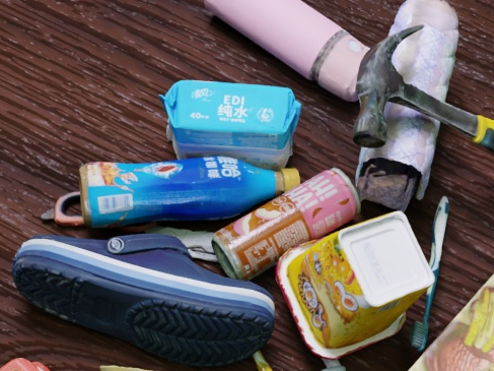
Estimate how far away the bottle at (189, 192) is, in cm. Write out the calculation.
Edges: (79, 194), (299, 183)
Real size across the view ≈ 22.2 cm
Size in pixels = √((299 - 79)² + (194 - 183)²) = 220 px
Focal length ≈ 930 px
Distance = focal length · real size / size in pixels = 930 · 22.2 / 220 = 93.8 cm
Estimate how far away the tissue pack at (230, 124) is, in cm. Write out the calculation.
Edges: (159, 97), (300, 111)
Real size across the view ≈ 14.5 cm
Size in pixels = √((300 - 159)² + (111 - 97)²) = 142 px
Distance = focal length · real size / size in pixels = 930 · 14.5 / 142 = 95.0 cm
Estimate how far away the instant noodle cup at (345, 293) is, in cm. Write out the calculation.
Edges: (291, 313), (424, 257)
Real size across the view ≈ 13.6 cm
Size in pixels = √((424 - 291)² + (313 - 257)²) = 144 px
Distance = focal length · real size / size in pixels = 930 · 13.6 / 144 = 87.8 cm
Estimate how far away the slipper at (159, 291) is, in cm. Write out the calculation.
Edges: (24, 242), (270, 338)
Real size across the view ≈ 25.3 cm
Size in pixels = √((270 - 24)² + (338 - 242)²) = 264 px
Distance = focal length · real size / size in pixels = 930 · 25.3 / 264 = 89.1 cm
